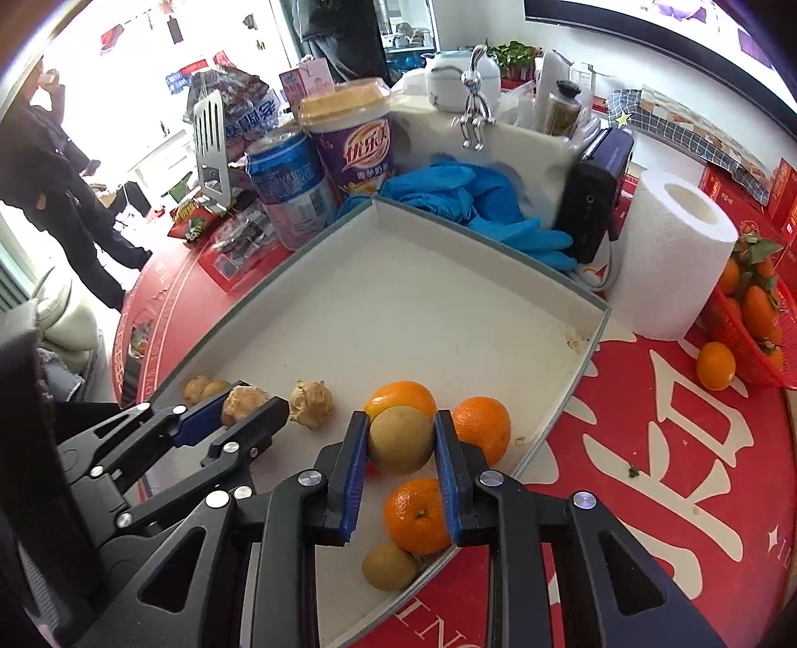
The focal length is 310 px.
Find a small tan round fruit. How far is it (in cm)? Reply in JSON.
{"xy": [399, 437], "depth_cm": 10.4}
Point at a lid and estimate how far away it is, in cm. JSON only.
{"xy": [363, 93], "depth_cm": 18.2}
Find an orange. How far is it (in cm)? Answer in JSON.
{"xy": [482, 423], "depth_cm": 13.4}
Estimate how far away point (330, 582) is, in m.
0.126
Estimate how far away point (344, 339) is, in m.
0.211
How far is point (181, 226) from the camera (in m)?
0.333
